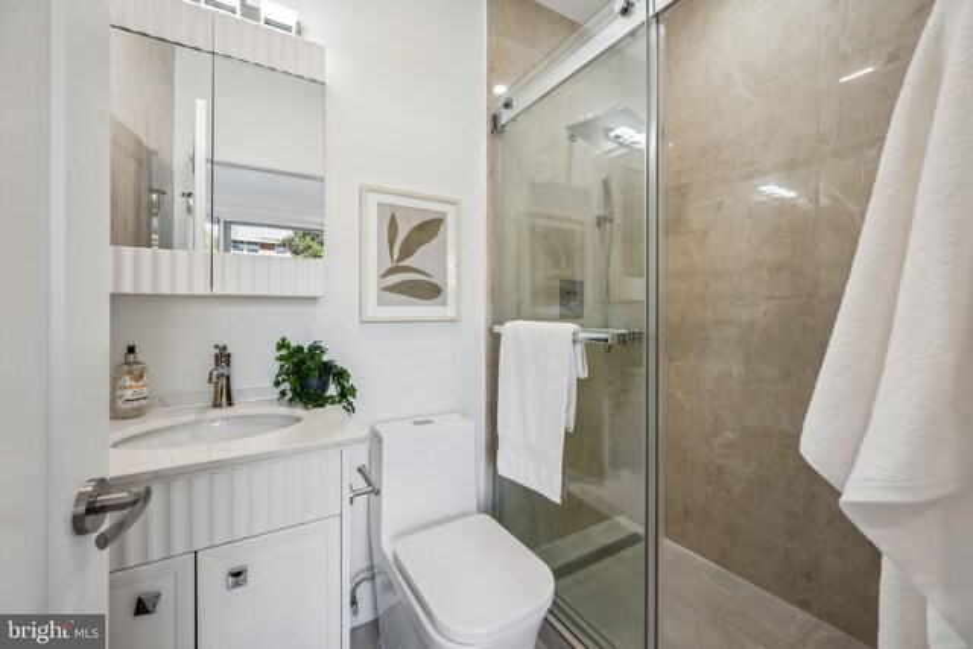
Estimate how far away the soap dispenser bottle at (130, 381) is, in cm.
105.8
